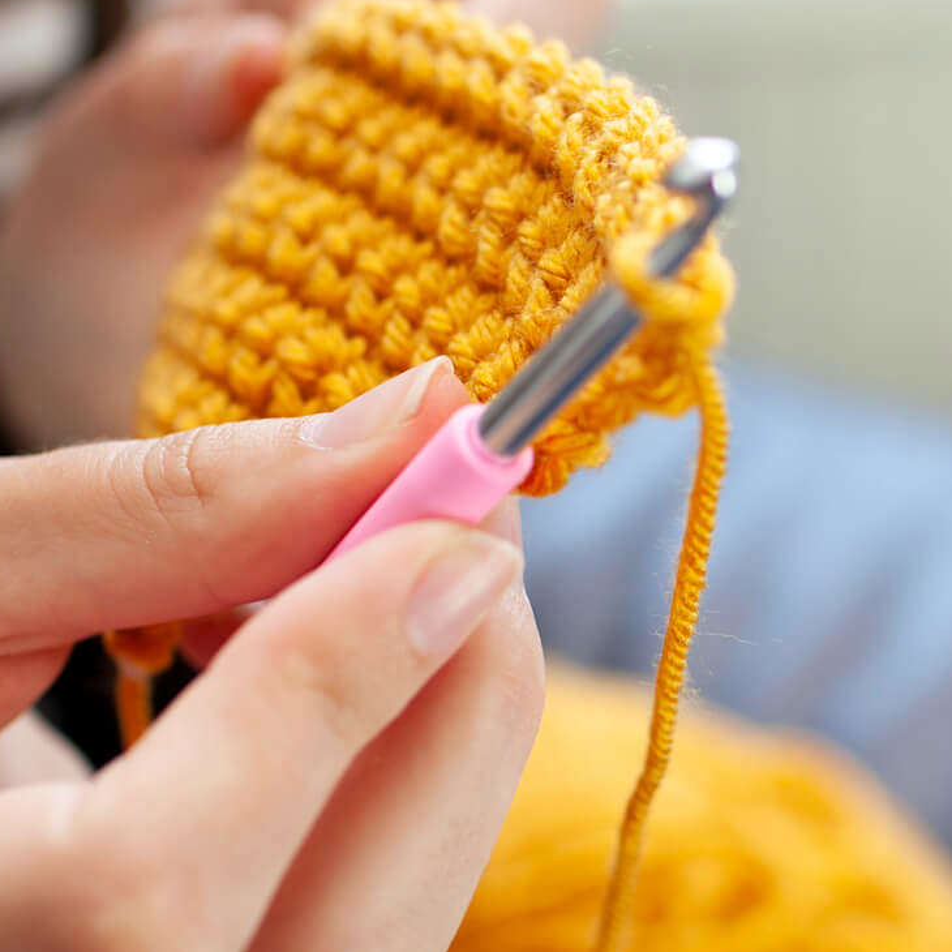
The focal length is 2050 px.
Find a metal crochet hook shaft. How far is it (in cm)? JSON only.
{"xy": [544, 376], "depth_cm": 20.0}
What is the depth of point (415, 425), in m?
0.213
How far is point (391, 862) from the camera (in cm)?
21.0
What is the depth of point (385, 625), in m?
0.198
